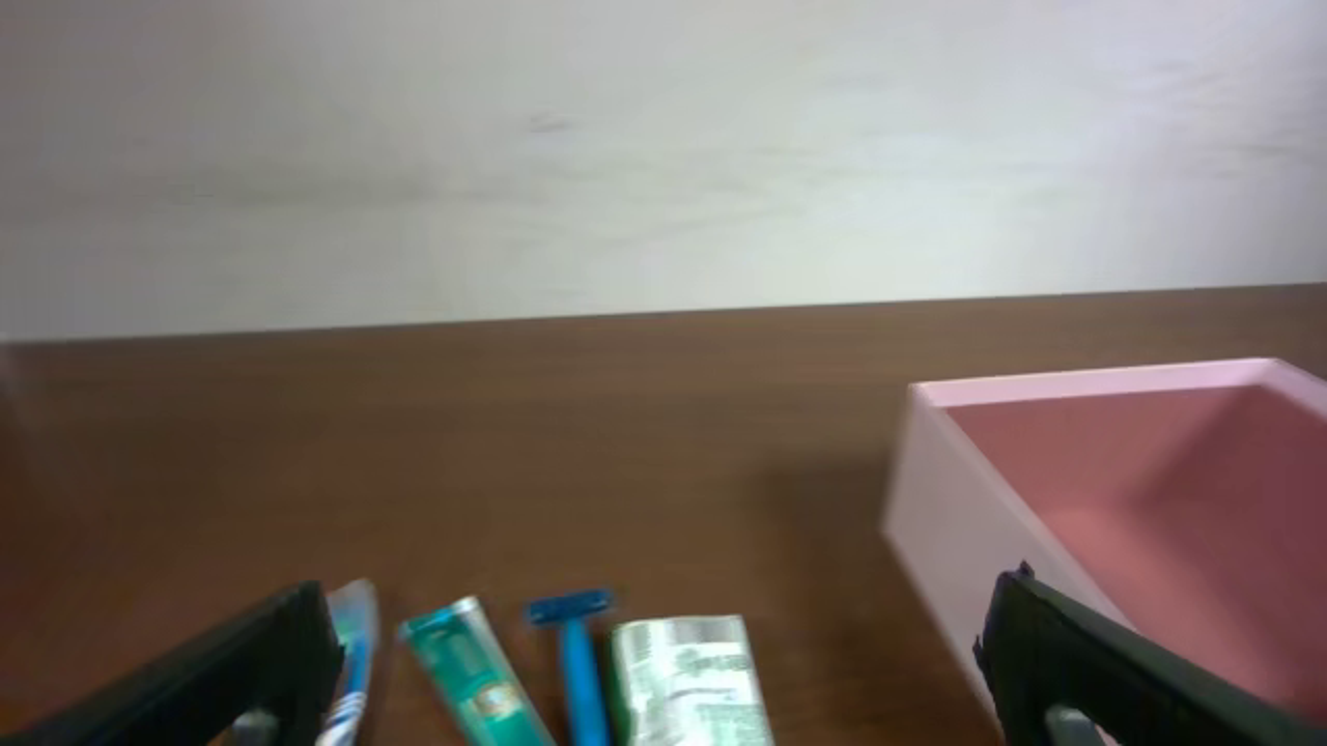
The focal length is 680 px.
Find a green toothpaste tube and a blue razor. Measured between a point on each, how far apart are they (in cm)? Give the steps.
Green toothpaste tube: at (448, 635), depth ≈ 29.6 cm
Blue razor: at (565, 610), depth ≈ 31.1 cm
Gap across the image ≈ 4.9 cm
Depth gap = 31.1 - 29.6 = 1.5 cm
Total distance = √(gap across the image² + depth gap²) = √(4.9² + 1.5²) = 5.1 cm
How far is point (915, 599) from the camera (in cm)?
32.5
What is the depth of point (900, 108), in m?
0.558
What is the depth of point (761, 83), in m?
0.539
